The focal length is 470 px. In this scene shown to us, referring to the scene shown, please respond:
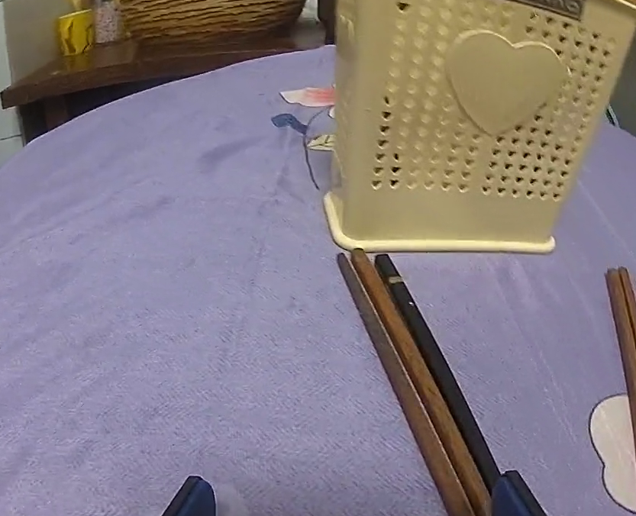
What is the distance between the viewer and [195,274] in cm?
21.8

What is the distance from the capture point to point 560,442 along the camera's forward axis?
14.8 cm

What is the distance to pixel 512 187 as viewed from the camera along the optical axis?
226 millimetres

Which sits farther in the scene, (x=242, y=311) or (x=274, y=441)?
(x=242, y=311)

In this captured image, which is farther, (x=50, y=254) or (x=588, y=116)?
(x=50, y=254)

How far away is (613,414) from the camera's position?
6.26 inches

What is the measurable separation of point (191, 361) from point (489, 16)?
18.6 cm

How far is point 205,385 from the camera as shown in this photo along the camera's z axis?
165 millimetres

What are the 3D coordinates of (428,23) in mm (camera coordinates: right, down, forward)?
(42, -99, 172)

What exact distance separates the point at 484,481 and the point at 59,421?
153mm

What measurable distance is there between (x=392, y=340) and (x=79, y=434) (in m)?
0.13

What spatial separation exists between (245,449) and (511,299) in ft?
0.48

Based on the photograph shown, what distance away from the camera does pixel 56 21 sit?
2.903 ft

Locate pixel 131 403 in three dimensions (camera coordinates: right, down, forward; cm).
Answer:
(-6.9, 5.0, 15.7)

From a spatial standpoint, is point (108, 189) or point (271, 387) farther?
point (108, 189)

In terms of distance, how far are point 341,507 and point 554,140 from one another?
196mm

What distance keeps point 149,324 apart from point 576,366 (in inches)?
7.38

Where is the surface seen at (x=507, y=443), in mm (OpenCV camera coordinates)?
(68, 64, 148)

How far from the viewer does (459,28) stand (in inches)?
6.84

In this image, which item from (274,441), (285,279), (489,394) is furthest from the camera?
(285,279)

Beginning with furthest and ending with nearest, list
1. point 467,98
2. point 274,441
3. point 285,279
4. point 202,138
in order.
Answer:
point 202,138 → point 285,279 → point 467,98 → point 274,441

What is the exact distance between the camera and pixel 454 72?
186 mm

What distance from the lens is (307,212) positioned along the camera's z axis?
267 millimetres
